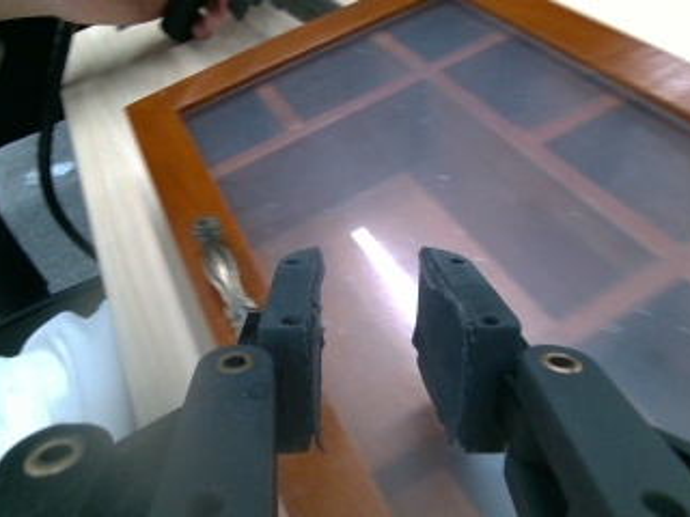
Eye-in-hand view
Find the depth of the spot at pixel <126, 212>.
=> 0.270 m.
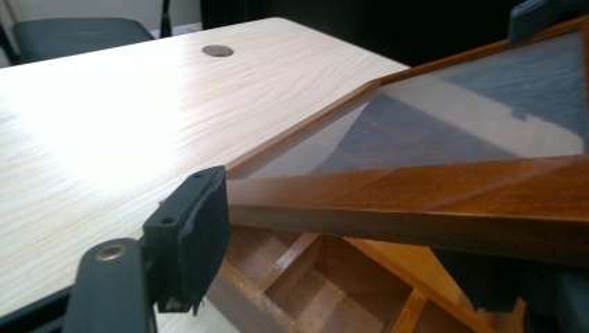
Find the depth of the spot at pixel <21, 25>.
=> 0.935 m.
